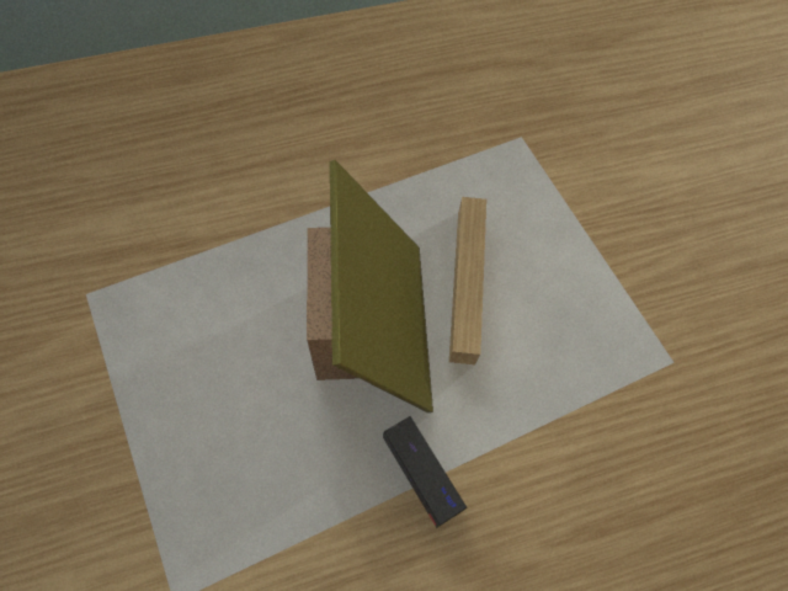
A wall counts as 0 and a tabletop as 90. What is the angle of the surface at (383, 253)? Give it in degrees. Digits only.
28

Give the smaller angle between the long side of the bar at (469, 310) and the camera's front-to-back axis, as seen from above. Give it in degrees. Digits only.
1

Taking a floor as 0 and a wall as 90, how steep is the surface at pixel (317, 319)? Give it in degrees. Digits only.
0

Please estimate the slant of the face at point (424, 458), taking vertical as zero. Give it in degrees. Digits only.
90

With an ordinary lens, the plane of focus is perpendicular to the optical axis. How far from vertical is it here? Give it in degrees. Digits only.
65

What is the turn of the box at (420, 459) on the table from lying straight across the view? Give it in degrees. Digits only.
59

